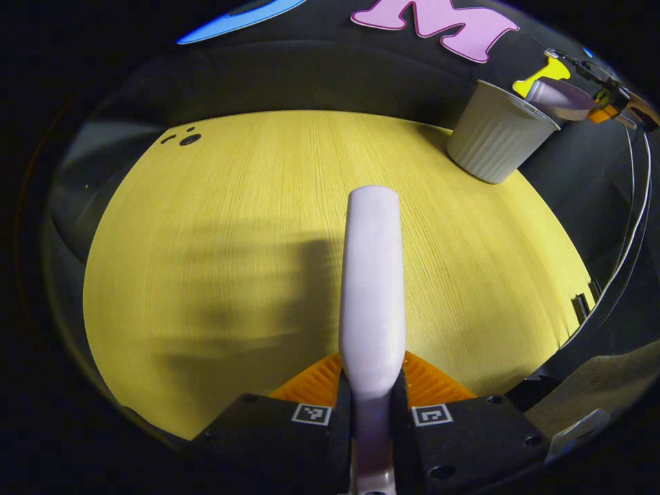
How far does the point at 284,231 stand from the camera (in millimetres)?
254

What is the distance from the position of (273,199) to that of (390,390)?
26.7 centimetres

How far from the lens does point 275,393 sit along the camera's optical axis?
8.6cm

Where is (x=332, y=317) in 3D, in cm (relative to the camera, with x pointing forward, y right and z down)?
(20.6, 0.1, 7.8)

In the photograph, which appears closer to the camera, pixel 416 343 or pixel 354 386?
pixel 354 386

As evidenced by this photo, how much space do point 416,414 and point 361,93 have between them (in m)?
0.569

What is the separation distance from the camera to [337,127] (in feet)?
1.311

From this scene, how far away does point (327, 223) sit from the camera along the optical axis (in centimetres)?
26.5

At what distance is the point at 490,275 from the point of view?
9.68 inches

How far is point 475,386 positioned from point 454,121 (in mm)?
685

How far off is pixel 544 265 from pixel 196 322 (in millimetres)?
555

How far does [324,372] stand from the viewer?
106 mm

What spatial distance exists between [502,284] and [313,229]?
0.910 ft

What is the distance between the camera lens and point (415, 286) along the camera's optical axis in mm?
230

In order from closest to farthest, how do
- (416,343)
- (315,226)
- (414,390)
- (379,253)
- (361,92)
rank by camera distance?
(414,390) < (379,253) < (416,343) < (315,226) < (361,92)

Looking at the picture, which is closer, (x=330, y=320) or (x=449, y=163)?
(x=330, y=320)

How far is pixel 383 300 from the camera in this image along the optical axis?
4.28 inches

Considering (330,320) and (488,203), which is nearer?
(330,320)

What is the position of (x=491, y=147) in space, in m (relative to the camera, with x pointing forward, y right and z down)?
(0.289, 0.288, -0.220)

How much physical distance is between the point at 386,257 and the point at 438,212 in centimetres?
23.0

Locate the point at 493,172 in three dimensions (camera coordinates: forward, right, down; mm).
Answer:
(334, 326, -183)

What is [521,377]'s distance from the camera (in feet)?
0.529

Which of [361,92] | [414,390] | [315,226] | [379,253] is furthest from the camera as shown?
[361,92]
